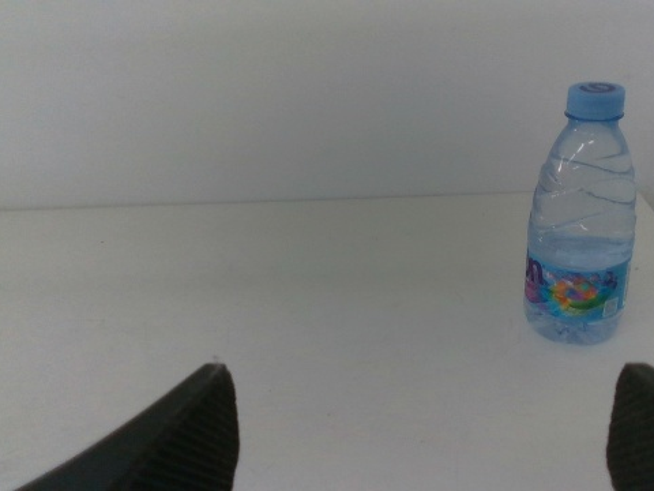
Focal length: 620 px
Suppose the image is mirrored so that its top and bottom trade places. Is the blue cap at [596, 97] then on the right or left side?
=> right
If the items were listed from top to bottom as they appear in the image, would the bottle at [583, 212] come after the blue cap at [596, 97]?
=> yes
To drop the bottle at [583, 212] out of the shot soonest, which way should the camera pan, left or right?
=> left
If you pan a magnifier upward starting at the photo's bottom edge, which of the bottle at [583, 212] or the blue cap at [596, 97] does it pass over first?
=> the bottle
